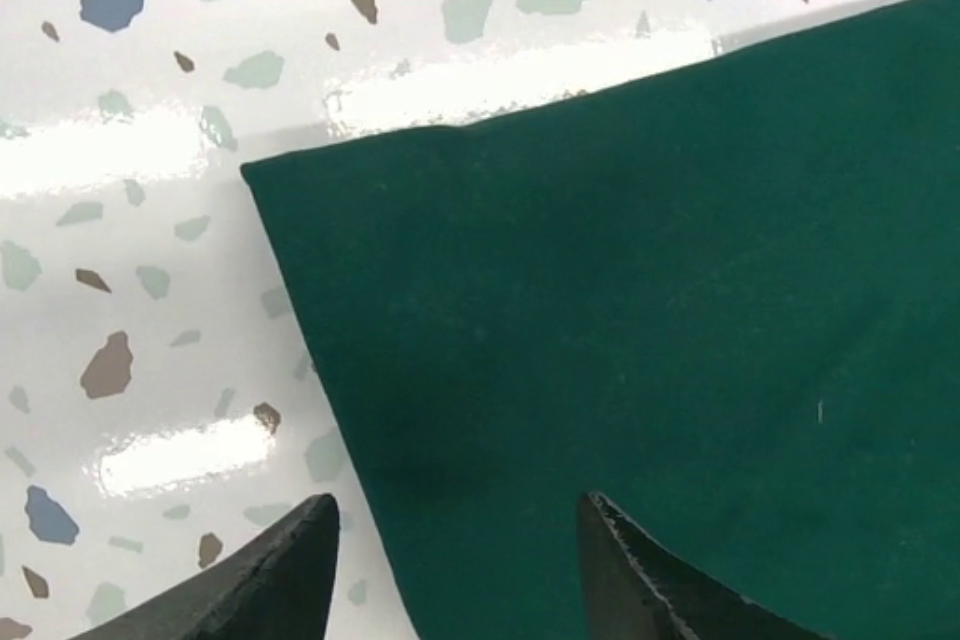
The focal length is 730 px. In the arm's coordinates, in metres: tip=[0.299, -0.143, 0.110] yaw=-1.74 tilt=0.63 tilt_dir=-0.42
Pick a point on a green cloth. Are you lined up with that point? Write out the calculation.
Green cloth: pixel (754, 293)
Spot straight below the gripper: (431, 431)
Gap right in the image ≈ 0.093 m
Gap up in the image ≈ 0.036 m
Image right, in the arm's axes = (cos(yaw), sin(yaw)) = (cos(-1.74), sin(-1.74)) = (-0.168, -0.986)
Image up, in the arm's axes = (-sin(yaw), cos(yaw)) = (0.986, -0.168)
Move = gap right × image right + gap up × image up = 0.093 × (-0.168, -0.986) + 0.036 × (0.986, -0.168) = (0.020, -0.098) m
Target = tip + move = (0.299, -0.143) + (0.020, -0.098) = (0.319, -0.241) m
Distance to move = √(0.020² + (-0.098)²) = 0.100 m
Lined up (within 0.02 m)? 0.100 ≥ 0.02, so no
